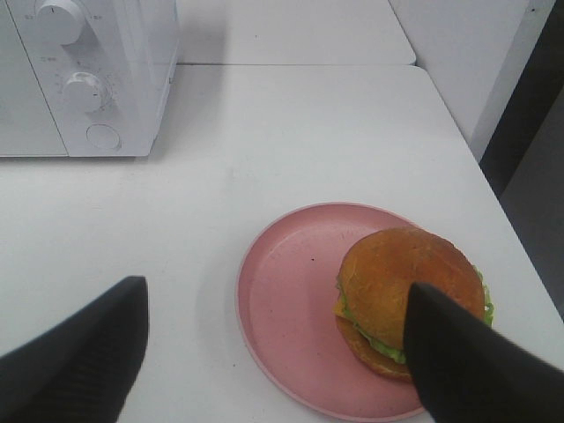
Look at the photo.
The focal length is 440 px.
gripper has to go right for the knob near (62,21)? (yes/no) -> no
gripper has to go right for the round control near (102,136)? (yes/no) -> no
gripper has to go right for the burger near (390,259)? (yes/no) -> yes
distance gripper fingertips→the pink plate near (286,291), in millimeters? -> 288
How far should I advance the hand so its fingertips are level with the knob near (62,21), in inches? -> 12.6
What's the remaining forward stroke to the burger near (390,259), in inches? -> 6.8
